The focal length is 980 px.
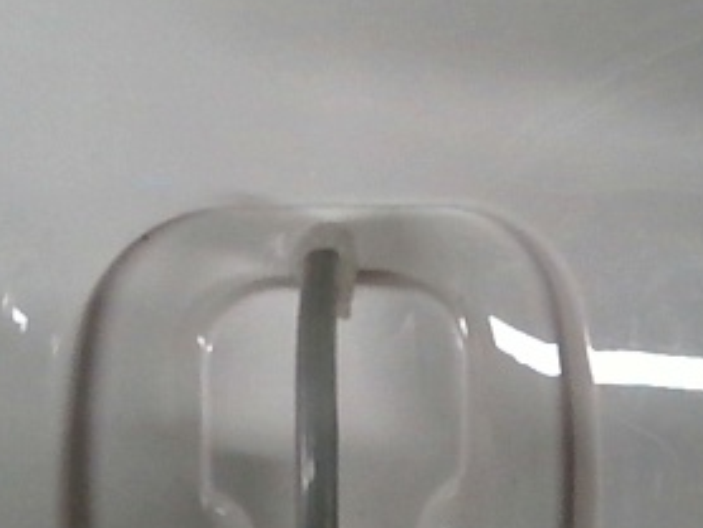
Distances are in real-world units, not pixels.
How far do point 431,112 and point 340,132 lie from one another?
17 mm

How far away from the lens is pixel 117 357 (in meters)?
0.176

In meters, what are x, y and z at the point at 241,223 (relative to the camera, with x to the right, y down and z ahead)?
(-0.019, -0.007, 0.173)

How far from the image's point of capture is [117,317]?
0.175m

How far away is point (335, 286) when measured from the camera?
0.524 ft

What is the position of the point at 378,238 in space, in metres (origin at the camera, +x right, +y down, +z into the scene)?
(0.005, -0.005, 0.176)

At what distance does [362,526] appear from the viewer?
0.185 meters

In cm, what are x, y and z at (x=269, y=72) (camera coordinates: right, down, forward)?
(-1.4, -3.3, 17.0)

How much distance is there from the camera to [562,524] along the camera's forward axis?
0.617ft

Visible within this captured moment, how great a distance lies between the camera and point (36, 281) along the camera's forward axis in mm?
172

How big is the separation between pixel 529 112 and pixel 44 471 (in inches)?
4.25

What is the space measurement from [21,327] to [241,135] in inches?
2.01

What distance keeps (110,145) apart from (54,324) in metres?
0.033

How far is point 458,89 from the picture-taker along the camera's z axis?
173mm

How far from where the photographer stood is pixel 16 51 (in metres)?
0.167

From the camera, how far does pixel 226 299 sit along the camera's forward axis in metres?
0.176

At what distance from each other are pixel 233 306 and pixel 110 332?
22 millimetres

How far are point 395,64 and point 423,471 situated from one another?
0.075 meters
